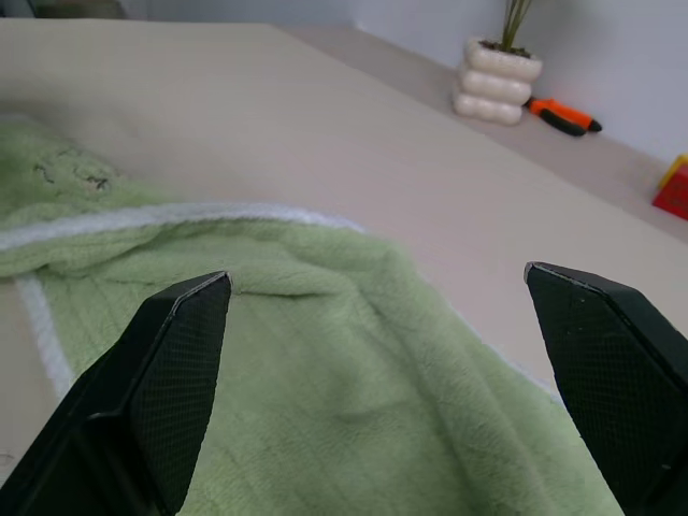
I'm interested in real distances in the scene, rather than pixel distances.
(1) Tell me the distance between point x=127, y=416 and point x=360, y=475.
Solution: Approximately 12.7 cm.
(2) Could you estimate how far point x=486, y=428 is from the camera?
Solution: About 17.3 cm from the camera.
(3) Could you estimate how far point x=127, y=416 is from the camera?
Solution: Roughly 5.6 cm.
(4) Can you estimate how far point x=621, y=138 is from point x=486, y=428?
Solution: Around 53.4 cm.
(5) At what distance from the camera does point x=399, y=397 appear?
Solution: About 19.1 cm.
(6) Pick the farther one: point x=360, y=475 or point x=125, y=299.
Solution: Point x=125, y=299, I'd say.
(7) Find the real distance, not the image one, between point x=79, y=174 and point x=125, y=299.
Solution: Roughly 11.0 cm.
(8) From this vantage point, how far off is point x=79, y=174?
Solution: About 26.9 cm.
